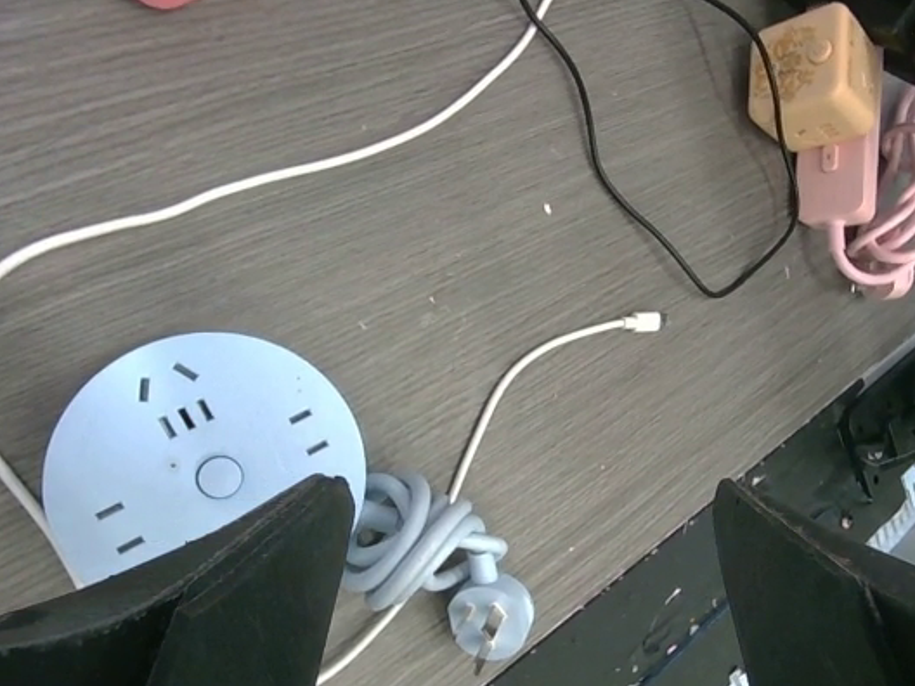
(1) Could you estimate how far the beige plastic cube socket @ x=827, y=63 is from the fingertips of the gripper? In millimetres, please. Use a full sentence.
Solution: Measured at the fingertips, my distance to the beige plastic cube socket @ x=827, y=63 is 345 mm.
(2) Along the approach vector, what's the offset from the TCP to the plug @ x=493, y=614? In millimetres, please. Use a full sentence.
Solution: For the fingertips to be even with the plug @ x=493, y=614, the arm must advance 35 mm.
(3) By how much, and which way, is the plug @ x=493, y=614 off to the side of the gripper? In millimetres, please. Use a full sentence.
Solution: I need to move sideways to line up with the plug @ x=493, y=614, and the move is 19 mm to the left.
